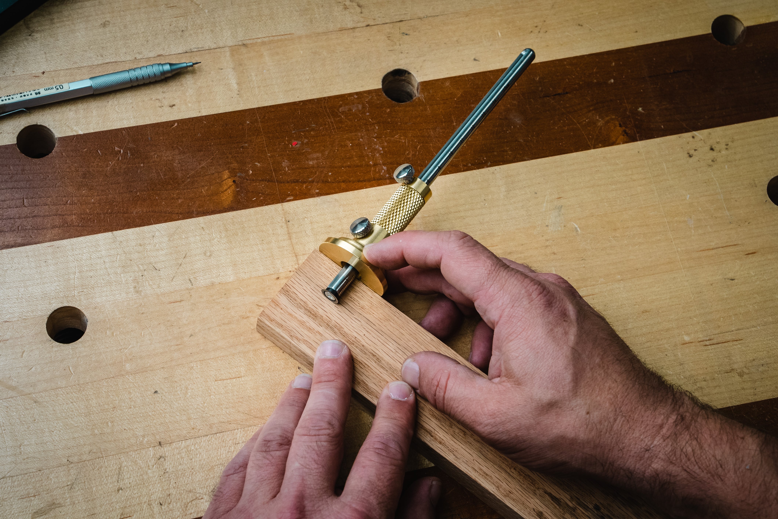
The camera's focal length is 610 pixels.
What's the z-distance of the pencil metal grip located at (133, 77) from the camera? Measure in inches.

approximately 12.2 in

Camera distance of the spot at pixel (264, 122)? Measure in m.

approximately 0.316 m

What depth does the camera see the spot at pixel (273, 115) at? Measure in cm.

approximately 31.7 cm

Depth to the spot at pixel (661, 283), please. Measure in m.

approximately 0.299 m

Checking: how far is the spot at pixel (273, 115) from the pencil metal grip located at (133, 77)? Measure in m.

approximately 0.073 m

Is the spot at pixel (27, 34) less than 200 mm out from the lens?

no

